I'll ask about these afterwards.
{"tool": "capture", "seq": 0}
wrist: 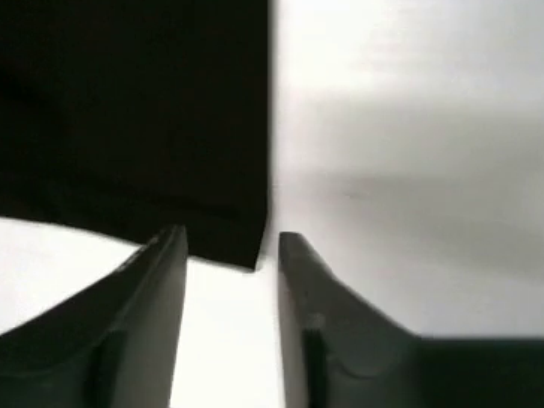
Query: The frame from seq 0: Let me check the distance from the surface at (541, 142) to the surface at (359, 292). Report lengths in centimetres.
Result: 9.2
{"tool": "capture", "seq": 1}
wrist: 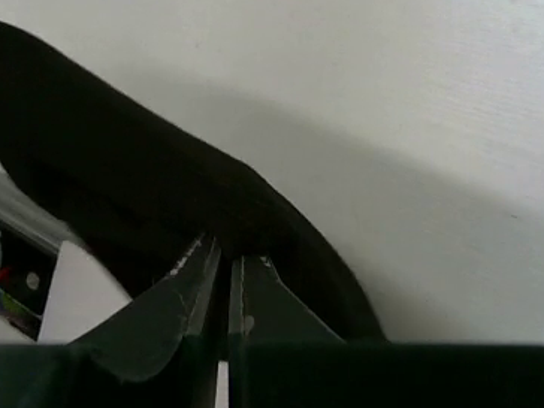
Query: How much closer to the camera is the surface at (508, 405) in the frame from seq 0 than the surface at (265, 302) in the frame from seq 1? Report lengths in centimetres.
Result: 6.3
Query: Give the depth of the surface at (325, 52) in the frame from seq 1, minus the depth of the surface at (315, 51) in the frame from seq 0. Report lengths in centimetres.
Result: 26.4
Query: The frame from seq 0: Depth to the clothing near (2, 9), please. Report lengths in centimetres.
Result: 22.9
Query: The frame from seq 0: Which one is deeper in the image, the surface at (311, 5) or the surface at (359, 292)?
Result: surface at (359, 292)
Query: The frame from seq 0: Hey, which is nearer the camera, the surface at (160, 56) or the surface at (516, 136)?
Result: surface at (516, 136)
